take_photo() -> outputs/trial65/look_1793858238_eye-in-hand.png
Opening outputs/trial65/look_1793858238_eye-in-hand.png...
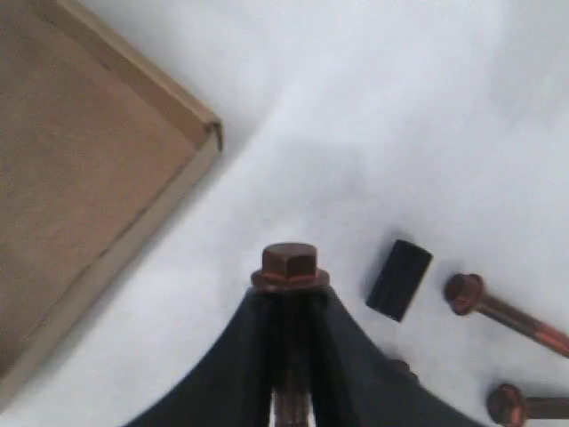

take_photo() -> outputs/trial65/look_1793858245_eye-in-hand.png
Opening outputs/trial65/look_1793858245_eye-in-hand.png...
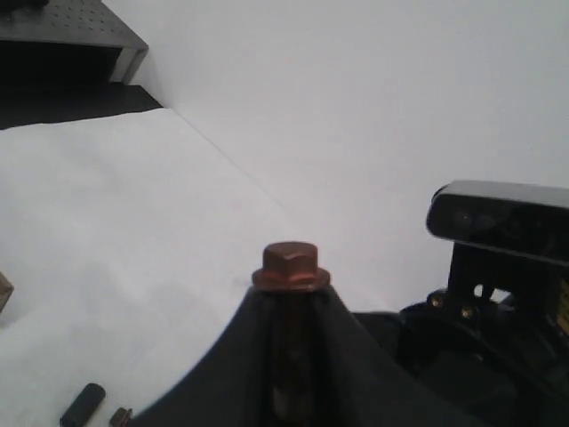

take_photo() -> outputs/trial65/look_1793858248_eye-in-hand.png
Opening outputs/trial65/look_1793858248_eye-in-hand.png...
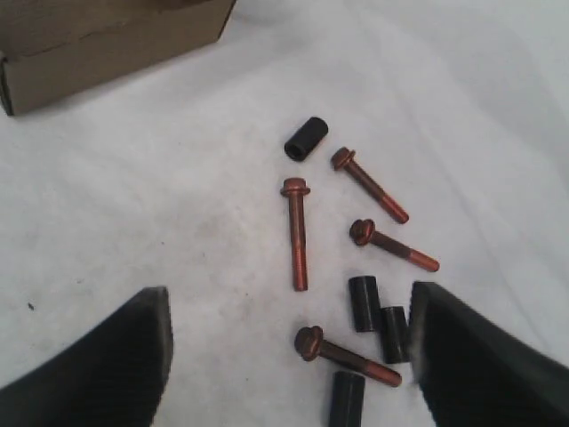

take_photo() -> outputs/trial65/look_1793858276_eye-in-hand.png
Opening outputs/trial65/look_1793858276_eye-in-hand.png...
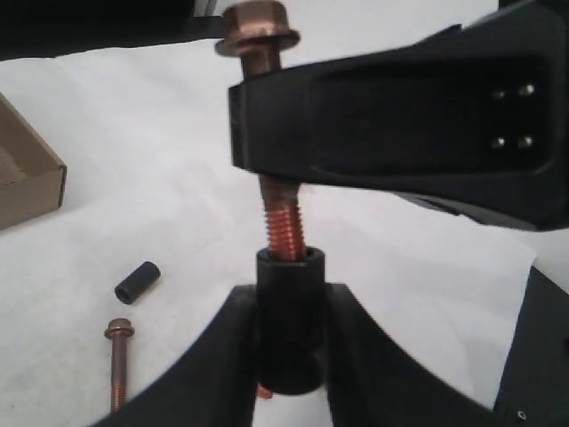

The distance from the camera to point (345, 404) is 87mm.
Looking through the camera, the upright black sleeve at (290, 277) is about 103mm away.
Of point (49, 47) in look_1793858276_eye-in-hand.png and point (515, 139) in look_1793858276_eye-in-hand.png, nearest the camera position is point (515, 139) in look_1793858276_eye-in-hand.png.
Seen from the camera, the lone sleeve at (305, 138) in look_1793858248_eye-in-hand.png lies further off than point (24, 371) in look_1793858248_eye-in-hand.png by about 101mm.
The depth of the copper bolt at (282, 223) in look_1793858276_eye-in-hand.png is 107mm.
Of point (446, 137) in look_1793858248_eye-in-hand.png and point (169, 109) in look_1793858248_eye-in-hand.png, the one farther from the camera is point (446, 137) in look_1793858248_eye-in-hand.png.
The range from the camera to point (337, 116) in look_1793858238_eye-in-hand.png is 206mm.
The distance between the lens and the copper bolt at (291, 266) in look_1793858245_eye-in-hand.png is 107mm.
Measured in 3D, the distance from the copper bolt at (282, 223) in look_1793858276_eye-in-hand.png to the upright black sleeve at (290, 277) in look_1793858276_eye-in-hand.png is 13mm.
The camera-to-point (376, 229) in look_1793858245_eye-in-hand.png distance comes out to 684mm.
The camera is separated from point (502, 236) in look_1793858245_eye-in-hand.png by 197mm.
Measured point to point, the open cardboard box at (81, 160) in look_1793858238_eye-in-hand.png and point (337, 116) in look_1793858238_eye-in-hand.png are 117mm apart.
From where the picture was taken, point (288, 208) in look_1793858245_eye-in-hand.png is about 738mm away.
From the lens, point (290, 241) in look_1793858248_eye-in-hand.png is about 288mm away.
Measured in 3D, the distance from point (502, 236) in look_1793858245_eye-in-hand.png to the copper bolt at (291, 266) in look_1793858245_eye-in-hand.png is 131mm.
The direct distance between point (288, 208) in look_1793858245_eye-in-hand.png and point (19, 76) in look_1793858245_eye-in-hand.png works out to 426mm.
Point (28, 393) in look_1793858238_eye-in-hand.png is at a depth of 195mm.
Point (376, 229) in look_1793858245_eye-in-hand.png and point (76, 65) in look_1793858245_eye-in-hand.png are 513mm apart.
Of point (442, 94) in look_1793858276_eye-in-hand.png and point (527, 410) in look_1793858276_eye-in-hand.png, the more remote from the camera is point (527, 410) in look_1793858276_eye-in-hand.png.
